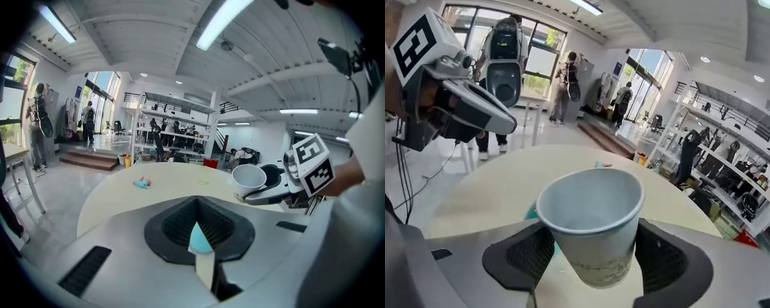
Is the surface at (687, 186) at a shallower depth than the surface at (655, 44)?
Yes.

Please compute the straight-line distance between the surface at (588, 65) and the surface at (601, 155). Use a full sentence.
The 3D distance between the surface at (588, 65) and the surface at (601, 155) comes to 3.69 m.

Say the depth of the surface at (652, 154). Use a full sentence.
From where the picture was taken, the surface at (652, 154) is about 1.90 m away.

